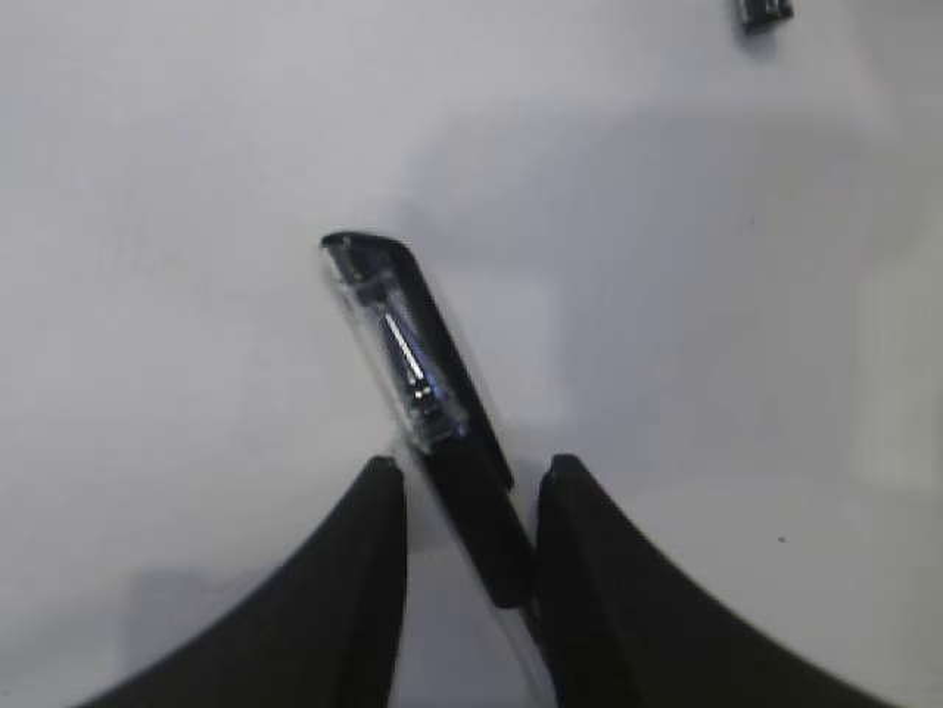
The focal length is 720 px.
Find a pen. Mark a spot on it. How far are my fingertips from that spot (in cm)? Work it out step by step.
Where the fingertips would meet: pixel (467, 476), depth ≈ 12.1 cm
Pen: pixel (405, 332), depth ≈ 11.9 cm
Forward = object depth − fingertip depth = 11.9 − 12.1 = -0.2 cm
Right of the fingertips ≈ -1.0 cm
Down from the fingertips ≈ -2.4 cm
Total distance = √(forward² + right² + down²) = √((-0.2)² + (-1.0)² + (-2.4)²) = 2.6 cm
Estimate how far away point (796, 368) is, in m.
0.14
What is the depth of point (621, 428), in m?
0.13
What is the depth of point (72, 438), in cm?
11.3
